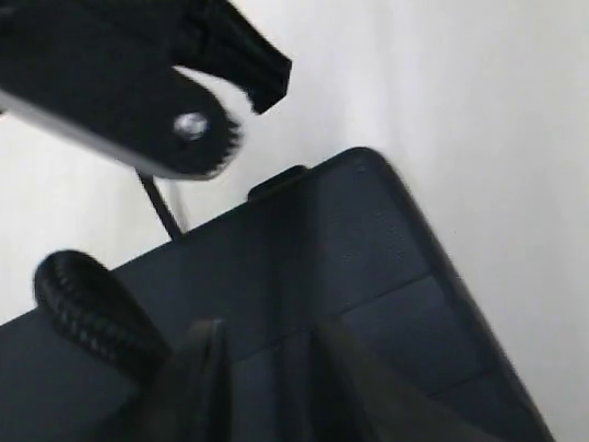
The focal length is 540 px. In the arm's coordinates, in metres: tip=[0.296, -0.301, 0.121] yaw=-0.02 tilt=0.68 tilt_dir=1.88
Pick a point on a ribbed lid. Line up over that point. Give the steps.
Ribbed lid: pixel (374, 252)
Where the gripper would land: (343, 387)
Offset right in the image ≈ 0.021 m
Offset up in the image ≈ 0.051 m
Image right, in the arm's axes = (cos(yaw), sin(yaw)) = (cos(-0.02), sin(-0.02)) = (1.000, -0.020)
Image up, in the arm's axes = (-sin(yaw), cos(yaw)) = (0.020, 1.000)
Move = offset right × image right + offset up × image up = 0.021 × (1.000, -0.020) + 0.051 × (0.020, 1.000) = (0.022, 0.051) m
Target = tip + move = (0.296, -0.301) + (0.022, 0.051) = (0.318, -0.250) m
Distance to move = √(0.022² + 0.051²) = 0.056 m
Lined up before the move (within 0.02 m)? 0.056 ≥ 0.02, so no
